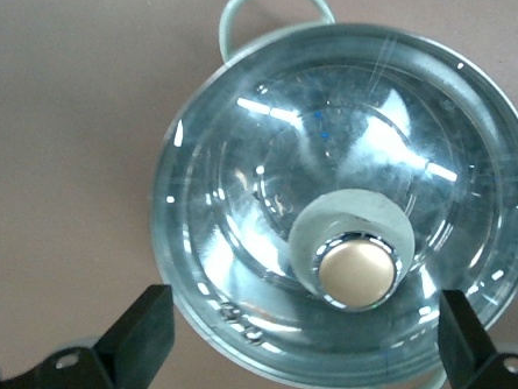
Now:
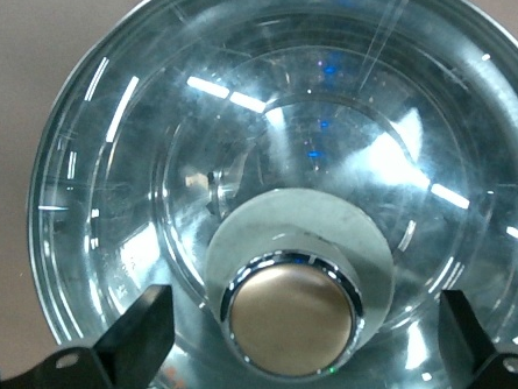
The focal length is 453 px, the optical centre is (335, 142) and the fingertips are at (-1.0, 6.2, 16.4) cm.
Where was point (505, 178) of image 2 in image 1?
[482, 156]
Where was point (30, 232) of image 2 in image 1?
[154, 241]
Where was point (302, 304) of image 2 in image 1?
[362, 263]
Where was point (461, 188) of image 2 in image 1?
[449, 165]
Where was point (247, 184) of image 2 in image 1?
[284, 175]
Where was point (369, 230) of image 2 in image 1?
[397, 211]
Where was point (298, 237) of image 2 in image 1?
[352, 221]
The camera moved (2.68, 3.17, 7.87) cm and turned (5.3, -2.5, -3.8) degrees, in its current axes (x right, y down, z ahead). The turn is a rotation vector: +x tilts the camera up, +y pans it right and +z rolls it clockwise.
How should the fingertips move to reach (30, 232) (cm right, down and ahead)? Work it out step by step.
In image 1: (154, 241)
Lens distortion: small
Without the rotation = (154, 241) rotated by (-5.3, 2.5, 3.8) degrees = (165, 272)
Disparity in x = 165 - 30 = 135 px
Pixels from centre = 165 - 335 = -170 px
Depth = (focal length * move right - pixels from centre * move ahead) / disparity = (453 * 2.68 - (-170) * 7.87) / 135 = (1214.04 - (-1337.9)) / 135 = 2551.94 / 135 = 18.9 cm
Right of the camera ~ -12.9 cm
Down from the camera ~ 3.8 cm
From the fingertips = (right, down, depth) - fingertips = (-12.9, 3.8, 18.9) - (-1.0, 6.2, 16.4) = (-11.9, -2.4, 2.5) cm
Between the fingers? no
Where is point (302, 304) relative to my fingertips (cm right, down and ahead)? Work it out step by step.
In image 1: (362, 263)
Lens distortion: small
Without the rotation = (362, 263) rotated by (-5.3, 2.5, 3.8) degrees = (373, 312)
Disparity in x = 373 - 302 = 71 px
Pixels from centre = 373 - 335 = 38 px
Depth = (focal length * move right - pixels from centre * move ahead) / disparity = (453 * 2.68 - 38 * 7.87) / 71 = (1214.04 - 299.06) / 71 = 914.98 / 71 = 12.9 cm
Right of the camera = (x - centre x) * depth / focal length = (302 - 335) * 12.9 / 453 = -0.9 cm
Down from the camera = (y - centre y) * depth / focal length = (304 - 142) * 12.9 / 453 = 4.6 cm
From the fingertips = (right, down, depth) - fingertips = (-0.9, 4.6, 12.9) - (-1.0, 6.2, 16.4) = (0.1, -1.6, -3.5) cm
Between the fingers? no
